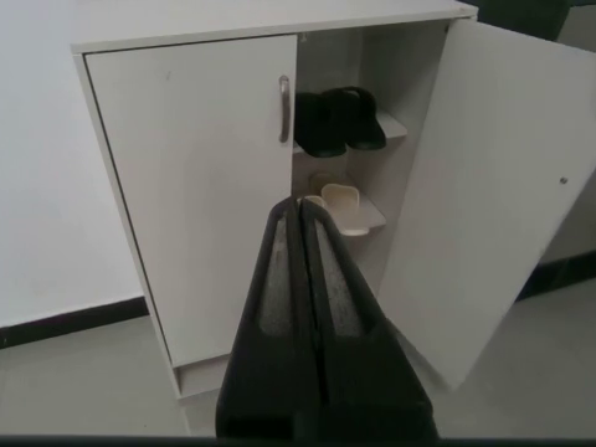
Operator: is the spot at pixel x=406, y=175 further away than 1000 millimeters from cam
Robot: No
Operator: Say the depth of the spot at pixel x=272, y=142. [mm]
Robot: About 516 millimeters
Operator: How far does the camera sit from the spot at pixel x=342, y=86 (mm)?
Robot: About 786 millimeters
Operator: How far is the spot at pixel x=551, y=175 from me, looking through this camera (mm)?
Robot: About 494 millimeters
Operator: From where this photo was taken, how far away is the spot at pixel x=462, y=246 (mm)?
Robot: About 642 millimeters
Operator: If you measured from the camera, would the spot at pixel x=245, y=224 or the spot at pixel x=433, y=306 be closer?
Robot: The spot at pixel x=245, y=224
Operator: How distant is the spot at pixel x=272, y=142 from the spot at pixel x=551, y=175 (mm)?
Robot: About 328 millimeters
Operator: How far is the spot at pixel x=406, y=175 to the spot at pixel x=245, y=224 (mm)?
Robot: About 297 millimeters
